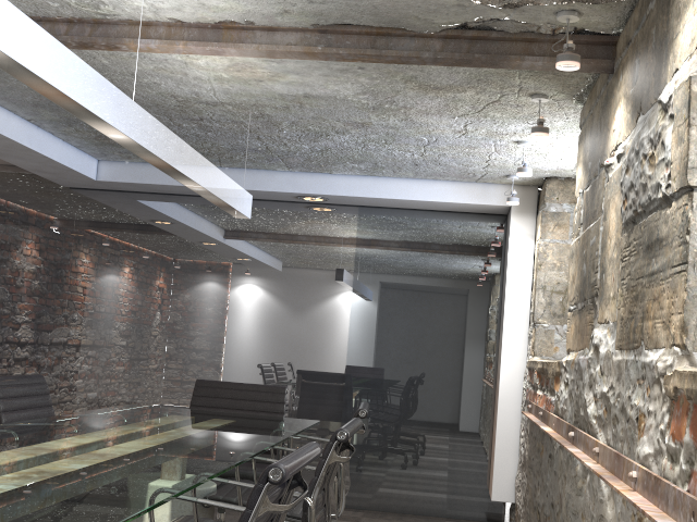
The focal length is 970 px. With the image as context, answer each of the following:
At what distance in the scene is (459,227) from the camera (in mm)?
6427

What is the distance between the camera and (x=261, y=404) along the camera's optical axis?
481 cm

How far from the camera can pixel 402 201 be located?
244 inches

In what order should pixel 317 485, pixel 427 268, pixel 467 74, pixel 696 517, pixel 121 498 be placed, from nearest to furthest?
pixel 696 517
pixel 121 498
pixel 317 485
pixel 467 74
pixel 427 268

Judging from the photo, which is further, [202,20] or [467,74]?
[467,74]

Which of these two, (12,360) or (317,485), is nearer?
(317,485)

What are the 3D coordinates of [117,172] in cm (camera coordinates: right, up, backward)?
(-151, 58, -632)

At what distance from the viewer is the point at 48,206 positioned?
6.78 meters

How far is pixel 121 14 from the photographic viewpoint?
338 centimetres

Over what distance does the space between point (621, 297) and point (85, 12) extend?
6.75 ft

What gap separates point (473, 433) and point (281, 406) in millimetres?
1922

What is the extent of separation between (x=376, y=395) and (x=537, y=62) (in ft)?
11.6

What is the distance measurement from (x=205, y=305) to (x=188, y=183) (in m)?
3.02

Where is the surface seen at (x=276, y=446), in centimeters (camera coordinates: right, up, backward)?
(-27, -68, -353)

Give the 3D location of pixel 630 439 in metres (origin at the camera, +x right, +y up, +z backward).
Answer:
(0.70, -0.45, -2.40)

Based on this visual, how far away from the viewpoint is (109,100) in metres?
2.69

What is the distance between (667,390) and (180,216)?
5.08 m

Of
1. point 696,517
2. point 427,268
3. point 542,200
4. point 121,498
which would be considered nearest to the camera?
point 696,517

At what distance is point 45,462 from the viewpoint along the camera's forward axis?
242 cm

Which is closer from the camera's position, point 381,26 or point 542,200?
point 381,26

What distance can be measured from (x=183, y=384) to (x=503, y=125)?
10.2ft

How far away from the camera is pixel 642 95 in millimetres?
2636

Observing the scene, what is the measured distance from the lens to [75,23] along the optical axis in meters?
3.48
